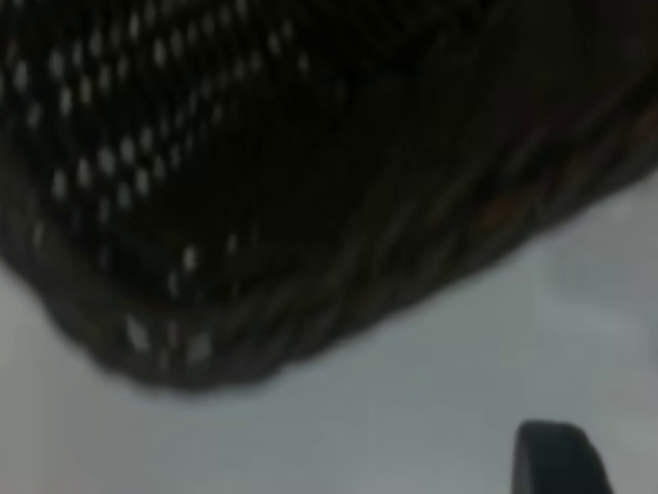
Operator: Estimate the camera's range to the point at <310, 468>. [cm] Roughly is fine. Answer in a sentence.
Robot: The point at <310, 468> is at a depth of 28 cm.
Operator: Along the viewing direction, how far away is the point at <590, 324>? [cm] Roughly is fine. Answer in a sentence.
Robot: Relative to the camera, the point at <590, 324> sits at a depth of 25 cm.
Operator: The point at <107, 231> is how far from the camera? [cm] Roughly is fine. Answer in a sentence.
Robot: The point at <107, 231> appears at a camera distance of 19 cm.
Operator: From this vantage point, how far off is the point at <601, 226>? [cm] Roughly is fine. Answer in a sentence.
Robot: The camera's distance to the point at <601, 226> comes out to 24 cm.
Operator: What's the camera depth reading for the point at <483, 459>? [cm] Roughly is fine. Answer in a sentence.
Robot: The point at <483, 459> has a depth from the camera of 27 cm.
Operator: Find the distance between the point at <86, 392> and the camera. [cm] Roughly is fine. Answer in a sentence.
Robot: The camera's distance to the point at <86, 392> comes out to 31 cm.
Operator: the depth at the point at <613, 484>? [cm] Roughly is fine. Answer in a sentence.
Robot: Seen from the camera, the point at <613, 484> lies at a depth of 26 cm.
